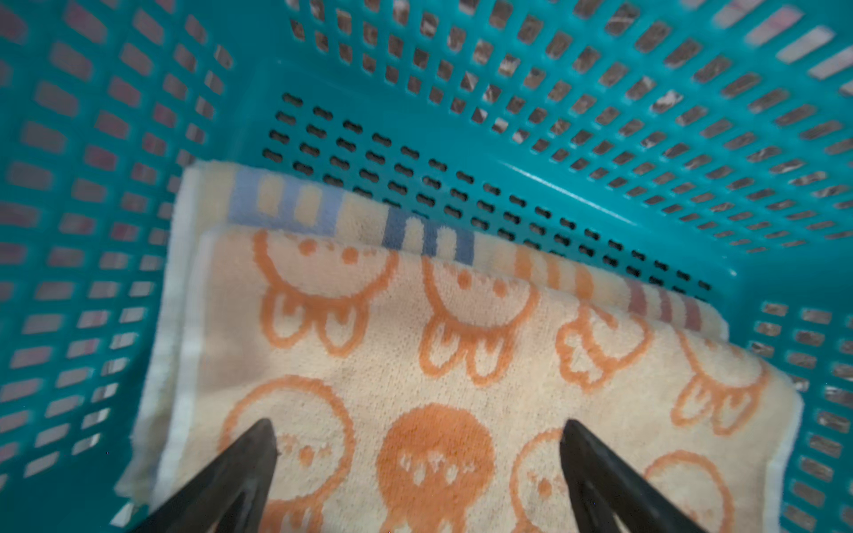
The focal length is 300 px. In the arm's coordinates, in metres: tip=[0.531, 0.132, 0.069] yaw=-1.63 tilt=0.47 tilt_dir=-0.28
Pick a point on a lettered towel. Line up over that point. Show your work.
Lettered towel: at (285, 203)
Where the gripper would land: (406, 408)
Offset right in the picture ≈ -0.045 m
Offset up in the picture ≈ 0.073 m
Picture right, in the arm's axes = (cos(yaw), sin(yaw)) = (cos(-1.63), sin(-1.63)) = (-0.059, -0.998)
Picture up, in the arm's axes = (-sin(yaw), cos(yaw)) = (0.998, -0.059)
Move = offset right * picture right + offset up * picture up = -0.045 * (-0.059, -0.998) + 0.073 * (0.998, -0.059) = (0.076, 0.041) m
Target = tip + move = (0.531, 0.132) + (0.076, 0.041) = (0.607, 0.173) m
Length of the move = sqrt(0.076^2 + 0.041^2) = 0.086 m
Lined up to begin with (within 0.02 m)? 0.086 >= 0.02, so no
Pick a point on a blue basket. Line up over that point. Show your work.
Blue basket: at (553, 116)
Where the gripper would land: (406, 408)
Offset right in the picture ≈ 0.058 m
Offset up in the picture ≈ 0.106 m
Picture right, in the arm's axes = (cos(yaw), sin(yaw)) = (cos(-1.63), sin(-1.63)) = (-0.059, -0.998)
Picture up, in the arm's axes = (-sin(yaw), cos(yaw)) = (0.998, -0.059)
Move = offset right * picture right + offset up * picture up = 0.058 * (-0.059, -0.998) + 0.106 * (0.998, -0.059) = (0.102, -0.064) m
Target = tip + move = (0.531, 0.132) + (0.102, -0.064) = (0.633, 0.068) m
Length of the move = sqrt(0.102^2 + (-0.064)^2) = 0.120 m
Lined up to begin with (within 0.02 m)? 0.120 >= 0.02, so no
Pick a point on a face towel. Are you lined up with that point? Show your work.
Face towel: at (461, 369)
Where the gripper would land: (406, 408)
Offset right in the picture ≈ 0.020 m
Offset up in the picture ≈ 0.014 m
Picture right, in the arm's axes = (cos(yaw), sin(yaw)) = (cos(-1.63), sin(-1.63)) = (-0.059, -0.998)
Picture up, in the arm's axes = (-sin(yaw), cos(yaw)) = (0.998, -0.059)
Move = offset right * picture right + offset up * picture up = 0.020 * (-0.059, -0.998) + 0.014 * (0.998, -0.059) = (0.013, -0.021) m
Target = tip + move = (0.531, 0.132) + (0.013, -0.021) = (0.544, 0.111) m
Length of the move = sqrt(0.013^2 + (-0.021)^2) = 0.025 m
Lined up (within 0.02 m)? 0.025 >= 0.02, so no
